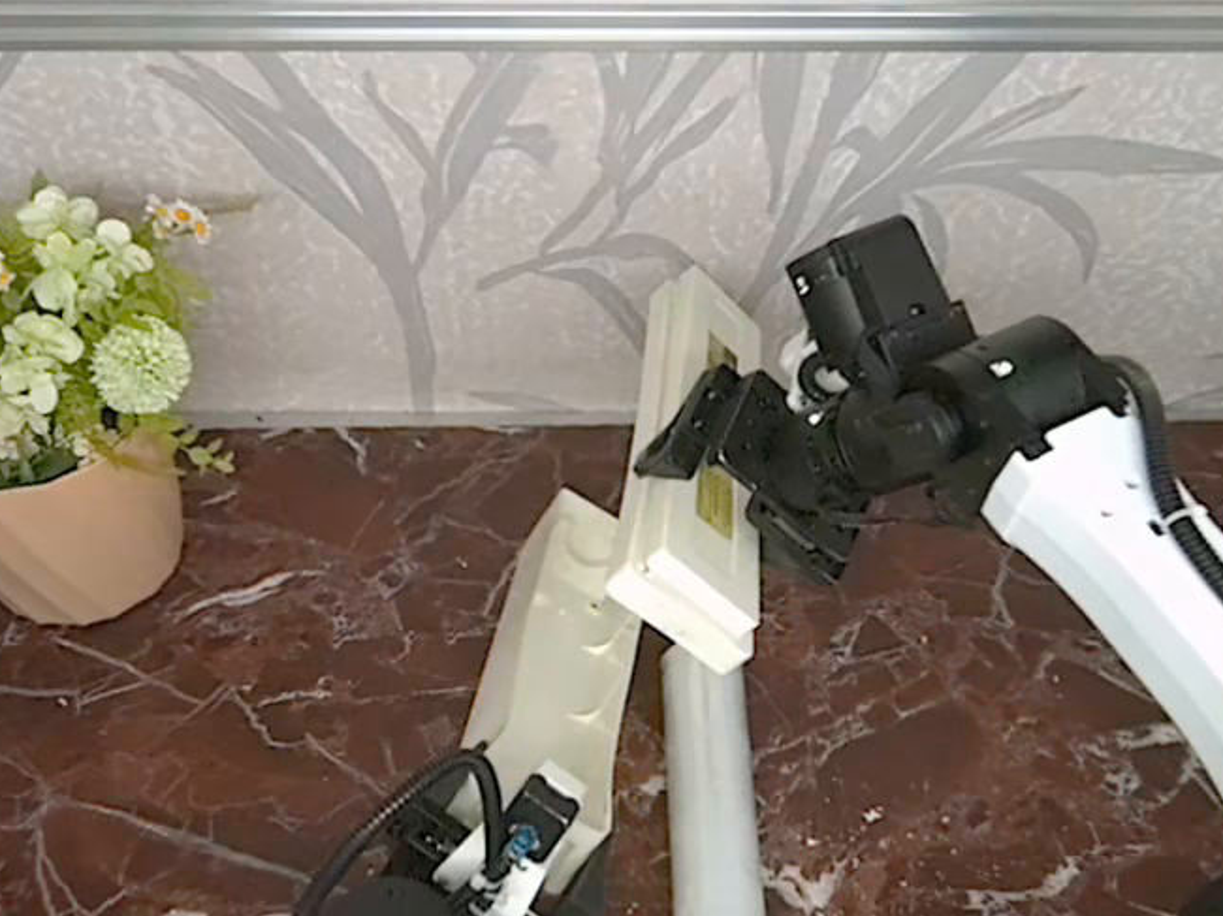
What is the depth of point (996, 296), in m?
1.19
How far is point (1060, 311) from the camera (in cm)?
119.3
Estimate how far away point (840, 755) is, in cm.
102.1
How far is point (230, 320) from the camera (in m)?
1.19
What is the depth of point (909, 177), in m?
1.09
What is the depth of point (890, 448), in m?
0.64
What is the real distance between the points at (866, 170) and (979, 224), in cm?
11.1
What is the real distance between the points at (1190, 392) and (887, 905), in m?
0.61
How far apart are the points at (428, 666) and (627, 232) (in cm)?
38.7
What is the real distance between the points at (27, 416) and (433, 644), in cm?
34.9
